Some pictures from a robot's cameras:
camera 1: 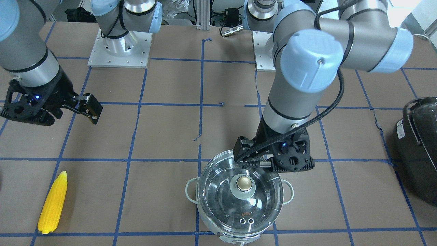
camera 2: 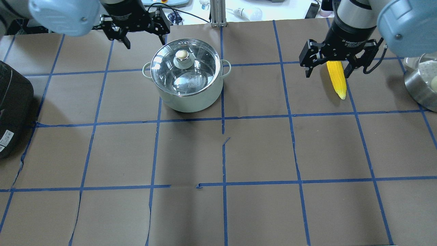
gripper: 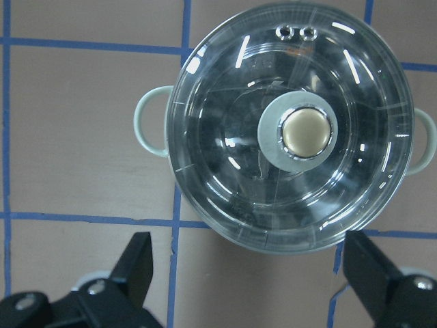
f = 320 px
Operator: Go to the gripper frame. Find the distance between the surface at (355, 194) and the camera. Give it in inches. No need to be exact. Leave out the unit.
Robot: 13
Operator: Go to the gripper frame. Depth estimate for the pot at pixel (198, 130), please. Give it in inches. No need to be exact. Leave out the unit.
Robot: 13
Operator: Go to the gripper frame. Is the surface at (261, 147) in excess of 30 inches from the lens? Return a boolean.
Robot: False
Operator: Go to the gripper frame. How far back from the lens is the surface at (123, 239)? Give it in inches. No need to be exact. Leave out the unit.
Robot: 18
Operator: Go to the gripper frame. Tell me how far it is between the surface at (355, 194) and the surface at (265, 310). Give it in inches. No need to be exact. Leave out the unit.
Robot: 10
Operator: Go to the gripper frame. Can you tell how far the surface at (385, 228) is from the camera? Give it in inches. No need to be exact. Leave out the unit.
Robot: 18
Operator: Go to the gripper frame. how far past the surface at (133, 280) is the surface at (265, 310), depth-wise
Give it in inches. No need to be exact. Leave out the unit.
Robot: 14
